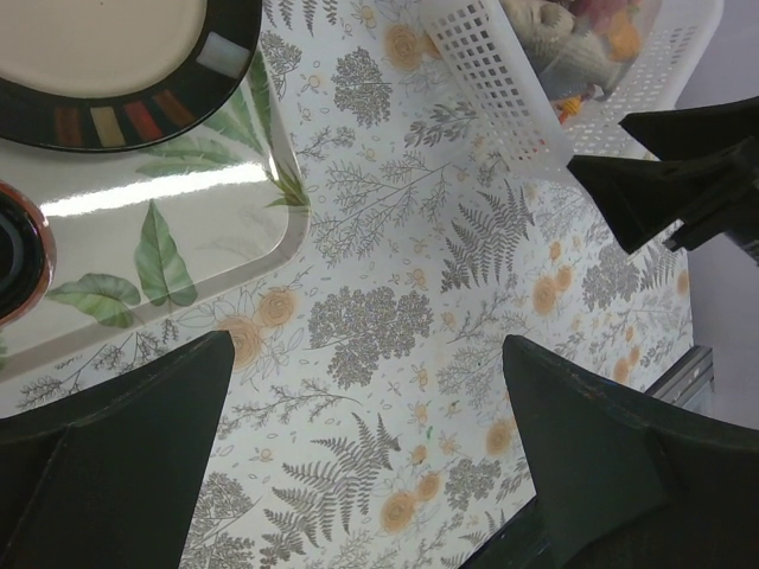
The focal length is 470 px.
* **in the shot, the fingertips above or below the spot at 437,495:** above
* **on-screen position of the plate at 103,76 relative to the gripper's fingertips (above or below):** above
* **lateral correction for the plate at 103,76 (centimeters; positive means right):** -15.4
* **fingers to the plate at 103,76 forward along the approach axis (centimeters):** 18.2
